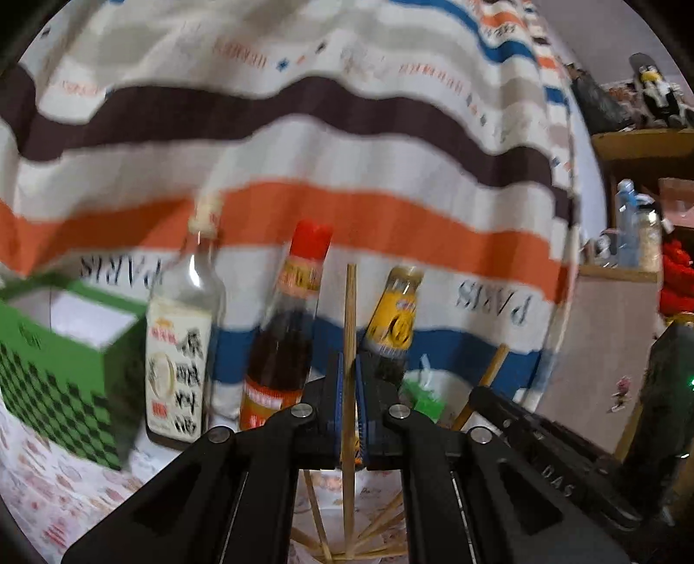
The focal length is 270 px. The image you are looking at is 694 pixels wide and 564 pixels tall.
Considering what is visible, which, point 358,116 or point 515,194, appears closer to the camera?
point 358,116

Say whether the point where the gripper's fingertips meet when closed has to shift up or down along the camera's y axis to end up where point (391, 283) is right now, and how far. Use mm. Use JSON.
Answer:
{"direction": "up", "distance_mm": 41}

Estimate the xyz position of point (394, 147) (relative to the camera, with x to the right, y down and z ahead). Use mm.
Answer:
(51, -148, 246)

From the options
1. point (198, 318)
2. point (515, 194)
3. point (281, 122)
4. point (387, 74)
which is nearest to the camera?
point (198, 318)

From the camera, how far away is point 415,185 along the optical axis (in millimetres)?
257

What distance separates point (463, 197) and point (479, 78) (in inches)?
8.52

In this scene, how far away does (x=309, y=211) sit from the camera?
25.8cm

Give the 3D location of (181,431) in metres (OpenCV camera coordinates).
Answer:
(-0.160, 0.138, 0.197)

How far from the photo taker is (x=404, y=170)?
0.250 m

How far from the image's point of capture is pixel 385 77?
0.813 feet

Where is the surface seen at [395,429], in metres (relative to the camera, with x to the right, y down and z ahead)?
(0.015, 0.042, 0.072)

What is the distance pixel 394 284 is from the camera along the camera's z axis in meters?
0.265

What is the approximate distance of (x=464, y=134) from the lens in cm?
27.4

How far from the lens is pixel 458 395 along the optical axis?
32.1 cm

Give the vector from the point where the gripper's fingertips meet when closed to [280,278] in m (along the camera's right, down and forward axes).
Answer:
(-0.058, -0.045, 0.106)

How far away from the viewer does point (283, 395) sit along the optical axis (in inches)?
9.06

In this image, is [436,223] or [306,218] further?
[436,223]

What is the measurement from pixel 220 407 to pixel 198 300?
0.438 ft

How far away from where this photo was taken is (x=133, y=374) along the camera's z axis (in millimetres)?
181

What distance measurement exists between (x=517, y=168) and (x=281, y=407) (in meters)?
0.402

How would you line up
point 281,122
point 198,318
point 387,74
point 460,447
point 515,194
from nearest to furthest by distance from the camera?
point 460,447 → point 198,318 → point 281,122 → point 387,74 → point 515,194

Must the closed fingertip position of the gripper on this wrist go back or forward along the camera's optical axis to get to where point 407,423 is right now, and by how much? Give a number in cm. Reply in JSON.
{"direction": "back", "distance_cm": 6.0}

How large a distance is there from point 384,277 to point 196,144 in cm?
24.7

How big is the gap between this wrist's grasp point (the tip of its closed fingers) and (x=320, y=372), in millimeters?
165

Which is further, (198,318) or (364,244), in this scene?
(364,244)

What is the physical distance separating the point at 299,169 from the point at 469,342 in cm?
30.0

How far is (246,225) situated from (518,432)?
26.2cm
